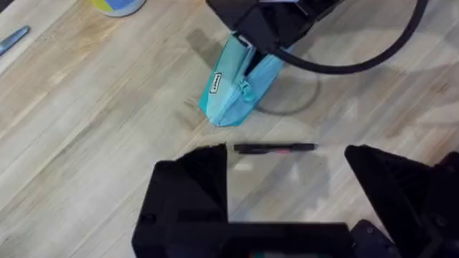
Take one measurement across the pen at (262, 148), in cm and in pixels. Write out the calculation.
Physical size ≈ 13.0 cm
Edges: (233, 148), (315, 148)
Size in the image = 315 − 233 = 82 px
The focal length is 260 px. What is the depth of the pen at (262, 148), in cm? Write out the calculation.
Depth = focal length × physical size / size in the image = 260 × 13.0 / 82 = 41.2 cm
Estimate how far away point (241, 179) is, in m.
0.420
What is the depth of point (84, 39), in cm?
46.0
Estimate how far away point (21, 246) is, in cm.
42.4
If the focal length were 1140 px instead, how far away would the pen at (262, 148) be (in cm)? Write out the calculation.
Depth = focal length × physical size / size in the image = 1140 × 13.0 / 82 = 180.7 cm
